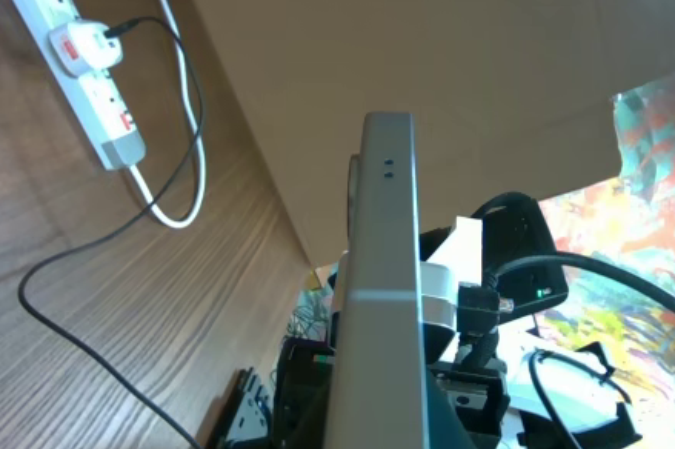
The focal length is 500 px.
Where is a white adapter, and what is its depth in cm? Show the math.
Position in the image: (68, 36)
Endpoints: (57, 79), (119, 45)
Apparent span = sqrt((119 - 57)^2 + (79 - 45)^2) = 71 px
Physical span: about 7.0 cm
Distance = focal length * physical span / apparent span = 500 * 7.0 / 71 = 49.3 cm
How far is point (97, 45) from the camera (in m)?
0.492
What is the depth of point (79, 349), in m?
0.446
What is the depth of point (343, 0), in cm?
85.7
